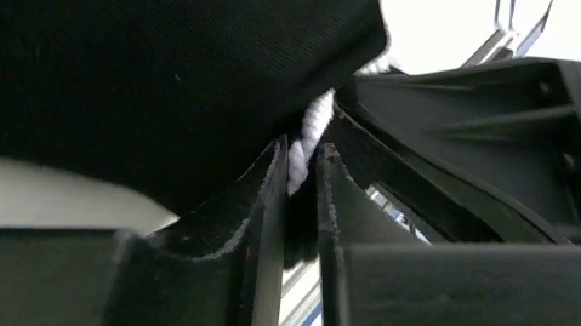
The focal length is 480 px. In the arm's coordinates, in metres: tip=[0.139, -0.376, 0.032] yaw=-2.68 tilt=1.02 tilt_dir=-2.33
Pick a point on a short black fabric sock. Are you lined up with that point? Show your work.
Short black fabric sock: at (140, 23)
Spot straight below the gripper: (304, 152)
Error right in the image ≈ -0.038 m
Error up in the image ≈ 0.054 m
Image right, in the arm's axes = (cos(yaw), sin(yaw)) = (cos(-2.68), sin(-2.68)) = (-0.895, -0.445)
Image up, in the arm's axes = (-sin(yaw), cos(yaw)) = (0.445, -0.895)
Move = error right · image right + error up · image up = -0.038 · (-0.895, -0.445) + 0.054 · (0.445, -0.895) = (0.058, -0.031) m
New position = tip + move = (0.139, -0.376) + (0.058, -0.031) = (0.197, -0.407) m
Length of the move = √(0.058² + (-0.031)²) = 0.066 m
Lined up (within 0.02 m)? 0.066 ≥ 0.02, so no
